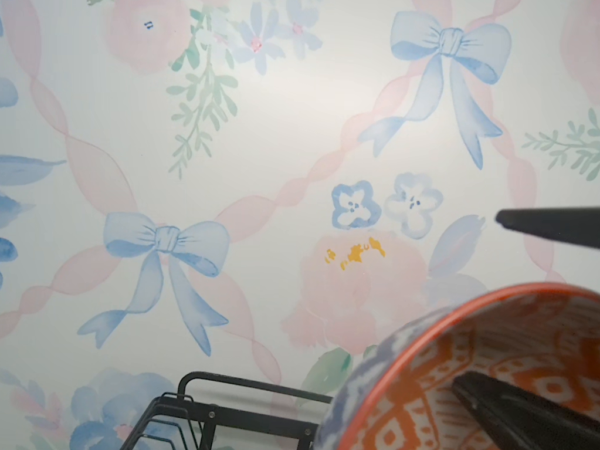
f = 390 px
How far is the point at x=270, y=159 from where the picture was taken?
Depth: 47.2 centimetres.
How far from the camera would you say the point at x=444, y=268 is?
Maybe 49.0 centimetres.
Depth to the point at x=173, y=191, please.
46.6 centimetres.
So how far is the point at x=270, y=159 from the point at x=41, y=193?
It's about 26.0 centimetres.
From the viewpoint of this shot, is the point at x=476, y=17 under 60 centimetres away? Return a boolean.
true
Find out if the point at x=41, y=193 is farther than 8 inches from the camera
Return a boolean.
true
